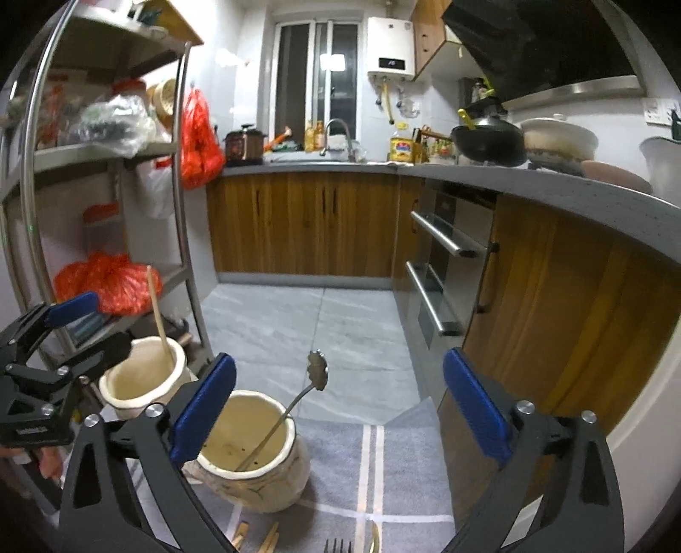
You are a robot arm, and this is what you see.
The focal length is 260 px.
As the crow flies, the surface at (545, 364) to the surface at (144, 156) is 100.8 centimetres.
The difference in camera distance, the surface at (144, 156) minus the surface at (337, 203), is -93.4 centimetres.
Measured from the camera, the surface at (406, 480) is 19.5 centimetres away.
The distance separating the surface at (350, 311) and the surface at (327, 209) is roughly 59.7 centimetres.
